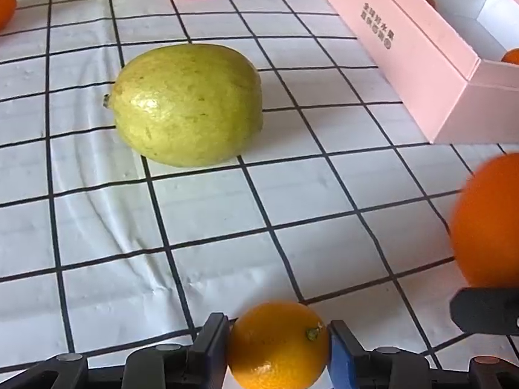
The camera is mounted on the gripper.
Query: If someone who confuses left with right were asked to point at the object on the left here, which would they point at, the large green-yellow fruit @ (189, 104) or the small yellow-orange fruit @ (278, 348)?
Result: the small yellow-orange fruit
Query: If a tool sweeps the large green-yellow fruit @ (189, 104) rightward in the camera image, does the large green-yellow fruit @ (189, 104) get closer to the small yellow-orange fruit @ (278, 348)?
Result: yes
